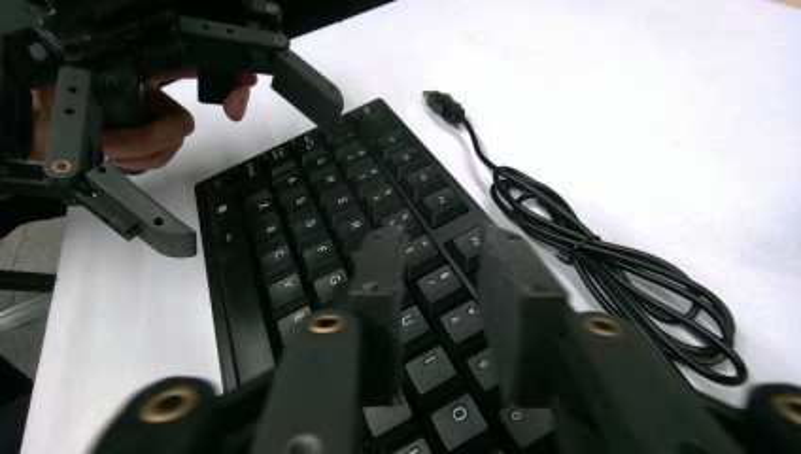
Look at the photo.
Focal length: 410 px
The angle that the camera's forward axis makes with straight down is 42 deg.
